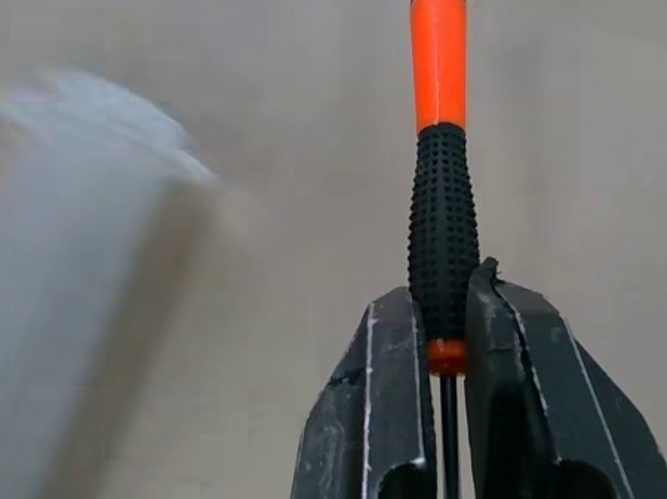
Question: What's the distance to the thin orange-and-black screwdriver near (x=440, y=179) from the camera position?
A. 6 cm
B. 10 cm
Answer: B. 10 cm

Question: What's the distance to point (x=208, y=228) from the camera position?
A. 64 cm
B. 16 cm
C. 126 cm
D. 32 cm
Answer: B. 16 cm

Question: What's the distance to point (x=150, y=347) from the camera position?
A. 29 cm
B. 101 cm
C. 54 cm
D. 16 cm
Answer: D. 16 cm

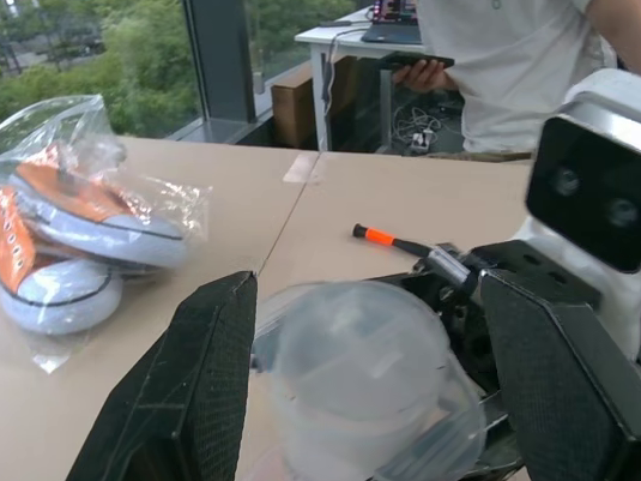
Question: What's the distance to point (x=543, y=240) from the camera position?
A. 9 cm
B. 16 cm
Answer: B. 16 cm

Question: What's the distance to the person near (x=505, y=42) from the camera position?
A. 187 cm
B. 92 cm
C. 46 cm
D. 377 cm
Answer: B. 92 cm

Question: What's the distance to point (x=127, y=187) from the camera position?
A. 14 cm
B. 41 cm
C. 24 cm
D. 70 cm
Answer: B. 41 cm

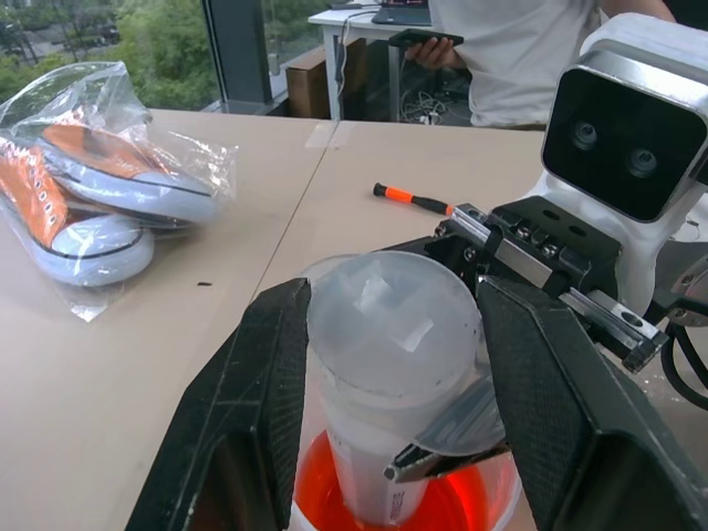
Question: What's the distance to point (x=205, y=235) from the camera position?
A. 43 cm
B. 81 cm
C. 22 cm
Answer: A. 43 cm

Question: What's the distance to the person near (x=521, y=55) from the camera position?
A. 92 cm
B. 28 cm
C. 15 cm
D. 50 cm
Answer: A. 92 cm

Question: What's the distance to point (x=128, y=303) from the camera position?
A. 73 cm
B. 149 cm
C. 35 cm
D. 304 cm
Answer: C. 35 cm

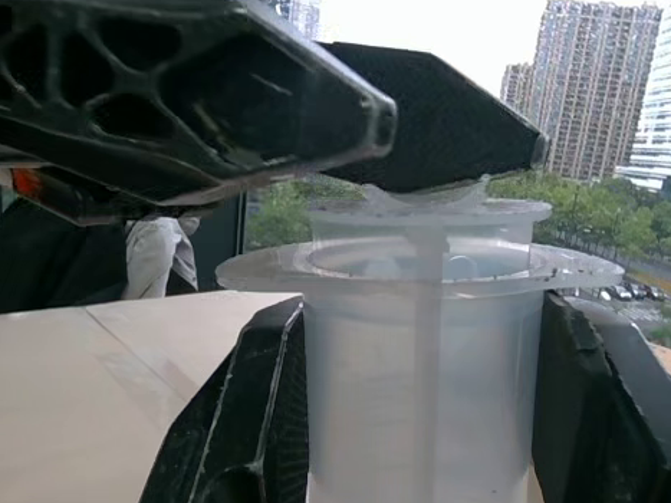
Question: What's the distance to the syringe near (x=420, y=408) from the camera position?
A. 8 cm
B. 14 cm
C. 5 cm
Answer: A. 8 cm

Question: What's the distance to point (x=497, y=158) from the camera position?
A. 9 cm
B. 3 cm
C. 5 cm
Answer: A. 9 cm

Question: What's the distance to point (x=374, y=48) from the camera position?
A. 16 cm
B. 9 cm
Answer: B. 9 cm

